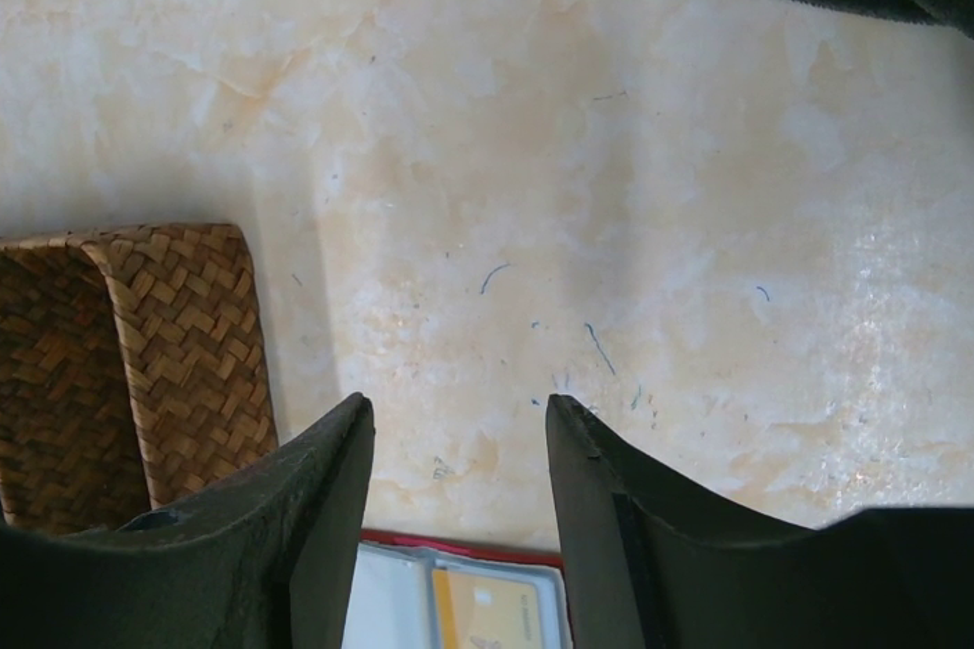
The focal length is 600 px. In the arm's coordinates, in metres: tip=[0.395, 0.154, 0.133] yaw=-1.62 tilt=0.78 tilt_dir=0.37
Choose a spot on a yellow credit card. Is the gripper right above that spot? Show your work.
Yellow credit card: pixel (487, 606)
Where the gripper would land: (566, 327)
Gap right in the picture ~ -0.033 m
Gap up in the picture ~ -0.140 m
Picture right, in the arm's axes = (cos(yaw), sin(yaw)) = (cos(-1.62), sin(-1.62)) = (-0.049, -0.999)
Picture up, in the arm's axes = (-sin(yaw), cos(yaw)) = (0.999, -0.049)
Move = gap right * picture right + gap up * picture up = -0.033 * (-0.049, -0.999) + (-0.140) * (0.999, -0.049) = (-0.138, 0.040) m
Target = tip + move = (0.395, 0.154) + (-0.138, 0.040) = (0.257, 0.194) m
Distance to move = sqrt((-0.138)**2 + 0.040**2) = 0.144 m
Lined up (within 0.02 m)? 0.144 >= 0.02, so no
